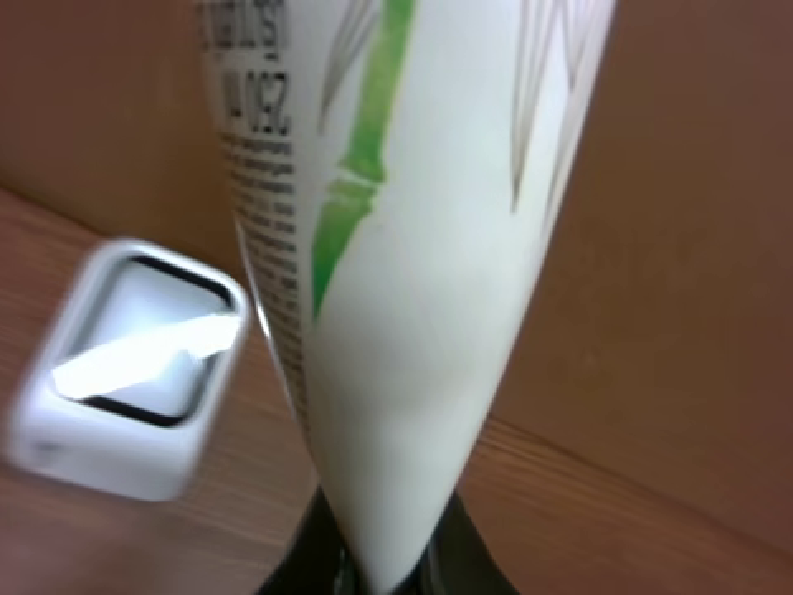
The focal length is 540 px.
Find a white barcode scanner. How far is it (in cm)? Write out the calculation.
Pixel: (126, 372)
Opposite edges: (83, 485), (177, 255)
Span in pixels = sqrt((177 - 83)^2 + (485 - 255)^2) = 248 px
True span ≈ 14.6 cm
Distance from the camera = focal length * true span / span in pixels = 540 * 14.6 / 248 = 31.8 cm
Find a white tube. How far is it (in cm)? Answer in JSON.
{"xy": [407, 248], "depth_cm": 5.8}
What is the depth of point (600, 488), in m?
0.471
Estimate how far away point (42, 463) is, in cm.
30.9
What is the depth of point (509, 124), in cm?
5.6
